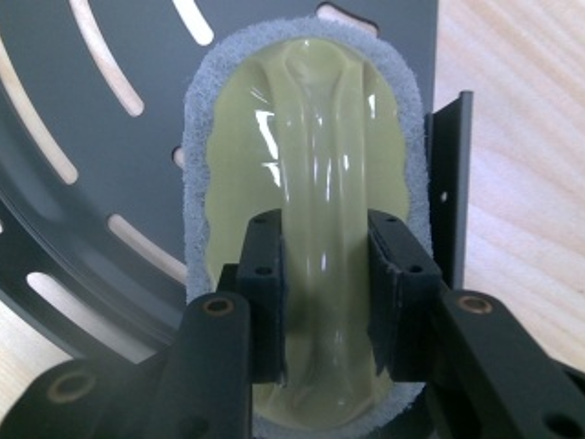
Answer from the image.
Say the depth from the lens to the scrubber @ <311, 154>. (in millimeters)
approximately 91 mm
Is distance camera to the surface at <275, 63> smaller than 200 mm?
yes
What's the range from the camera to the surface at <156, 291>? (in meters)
approximately 0.168 m
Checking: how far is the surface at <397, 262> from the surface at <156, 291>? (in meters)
approximately 0.121 m
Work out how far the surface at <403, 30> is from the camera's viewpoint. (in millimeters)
approximately 155 mm
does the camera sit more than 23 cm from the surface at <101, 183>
no
